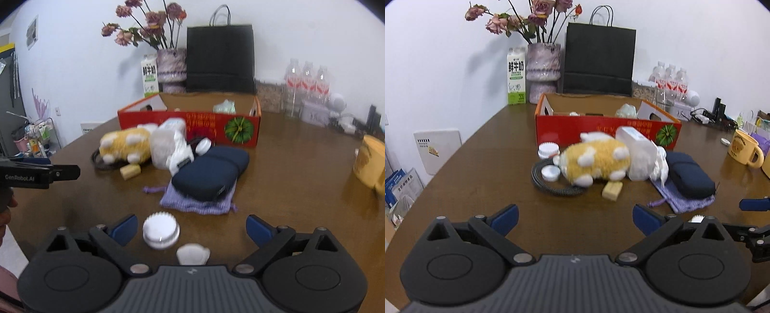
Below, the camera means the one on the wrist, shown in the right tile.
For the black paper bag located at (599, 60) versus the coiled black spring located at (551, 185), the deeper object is the black paper bag.
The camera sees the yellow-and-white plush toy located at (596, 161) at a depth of 23.6 centimetres.
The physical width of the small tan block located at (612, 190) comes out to 2.4 centimetres.
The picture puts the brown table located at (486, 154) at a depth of 33.8 centimetres.
